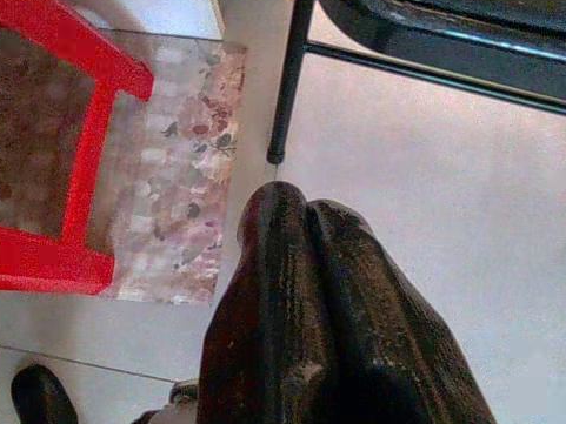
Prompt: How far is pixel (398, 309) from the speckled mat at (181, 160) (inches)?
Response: 23.4 in.

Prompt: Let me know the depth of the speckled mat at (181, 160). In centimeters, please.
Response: 63.3 cm.

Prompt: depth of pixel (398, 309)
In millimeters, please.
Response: 64 mm.

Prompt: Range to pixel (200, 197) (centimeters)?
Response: 62.9 cm.

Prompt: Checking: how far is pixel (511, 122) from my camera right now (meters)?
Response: 0.641 m.

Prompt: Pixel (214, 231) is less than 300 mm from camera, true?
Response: No.

